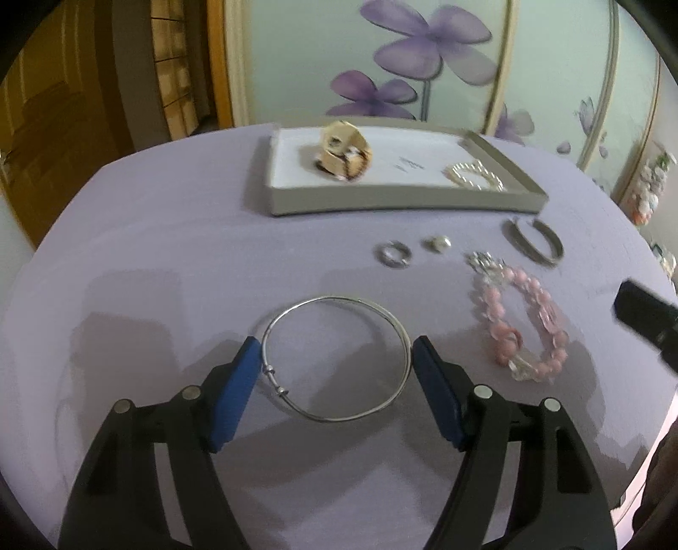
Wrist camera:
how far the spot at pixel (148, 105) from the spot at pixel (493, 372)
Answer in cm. The vector from the spot at pixel (148, 105) to the spot at pixel (493, 372) has a length of 252.7 cm.
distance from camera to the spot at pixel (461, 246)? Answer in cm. The spot at pixel (461, 246) sits 18.9 cm from the camera.
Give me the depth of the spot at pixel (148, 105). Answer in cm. Looking through the camera, the spot at pixel (148, 105) is about 135.2 cm away.
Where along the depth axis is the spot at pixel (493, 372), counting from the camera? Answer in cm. The spot at pixel (493, 372) has a depth from the camera of 12.3 cm.
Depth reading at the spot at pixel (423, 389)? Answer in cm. The camera depth at the spot at pixel (423, 389) is 9.8 cm.
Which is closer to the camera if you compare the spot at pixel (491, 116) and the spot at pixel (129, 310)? Looking at the spot at pixel (491, 116) and the spot at pixel (129, 310), what sits nearer the lens is the spot at pixel (129, 310).
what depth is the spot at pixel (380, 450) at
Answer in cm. The spot at pixel (380, 450) sits 10.0 cm from the camera.
